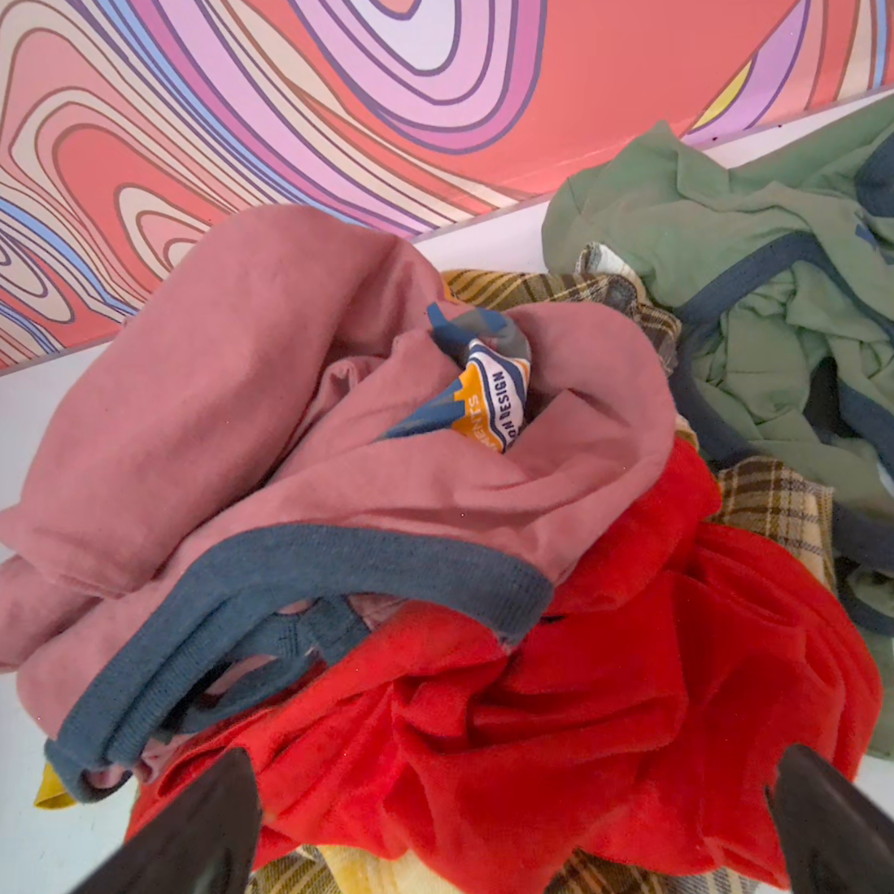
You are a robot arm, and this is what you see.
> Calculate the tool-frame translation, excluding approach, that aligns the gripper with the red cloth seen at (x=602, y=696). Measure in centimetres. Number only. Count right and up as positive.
[3.0, -4.5]
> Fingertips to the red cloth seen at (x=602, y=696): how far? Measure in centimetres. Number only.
7.8
